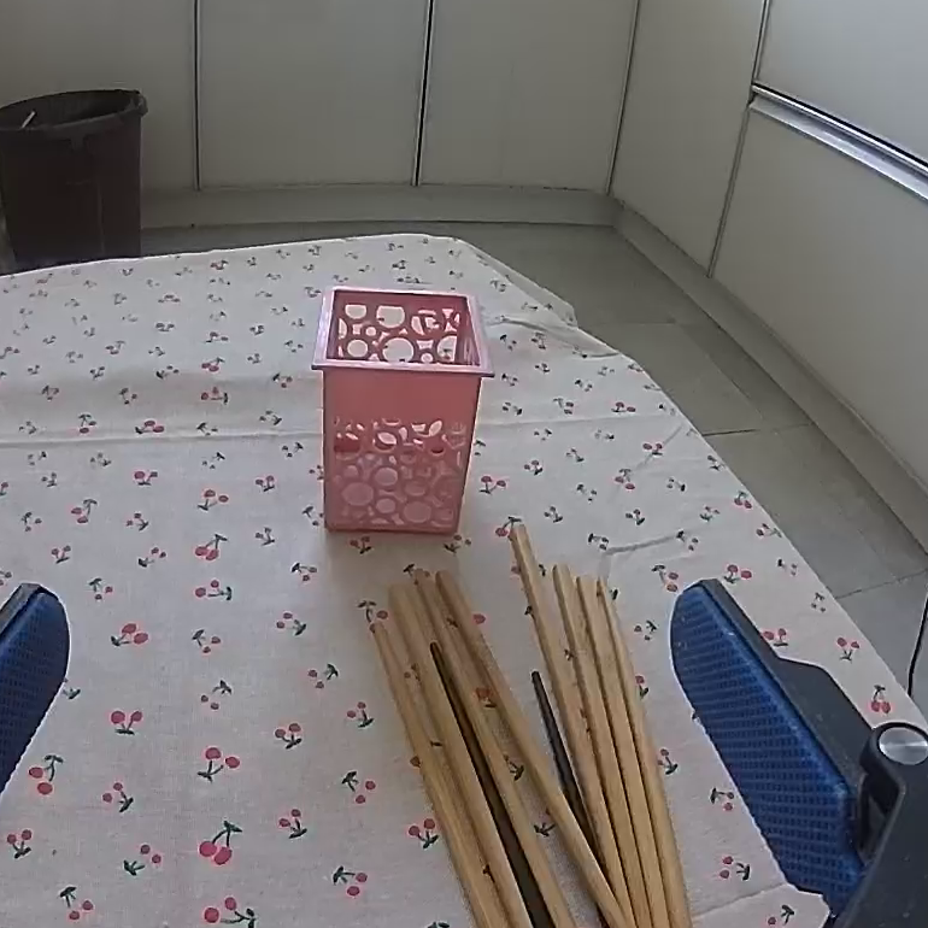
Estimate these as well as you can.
[request] Which way, left or right, is the wrong direction to pan the camera to centre the dark bin @ <63, 151>?
[A] left [B] right
[reply] B
[request] To grab the dark bin @ <63, 151>, should the gripper move toward the right or left side of the image?
[A] right [B] left
[reply] B
